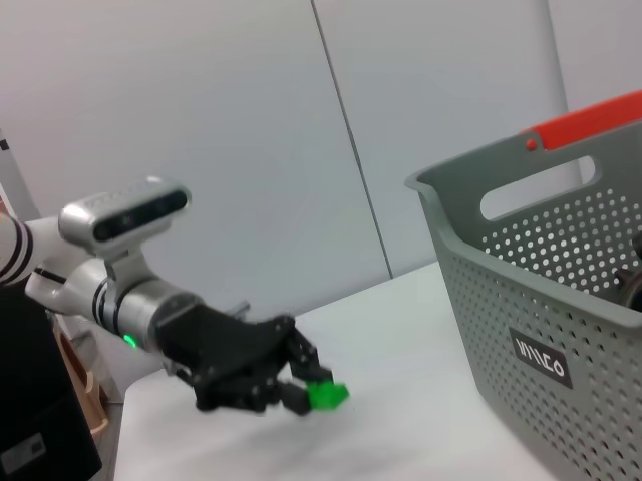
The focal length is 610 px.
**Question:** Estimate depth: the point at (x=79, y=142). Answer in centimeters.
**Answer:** 74.4cm

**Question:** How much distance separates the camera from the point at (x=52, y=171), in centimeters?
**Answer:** 74.5cm

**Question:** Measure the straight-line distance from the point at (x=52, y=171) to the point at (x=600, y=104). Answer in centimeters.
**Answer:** 60.9cm

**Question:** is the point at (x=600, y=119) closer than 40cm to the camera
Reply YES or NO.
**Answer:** NO

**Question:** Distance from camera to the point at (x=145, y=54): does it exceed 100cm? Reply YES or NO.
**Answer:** NO

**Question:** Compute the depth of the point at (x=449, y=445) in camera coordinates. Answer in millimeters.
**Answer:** 475mm

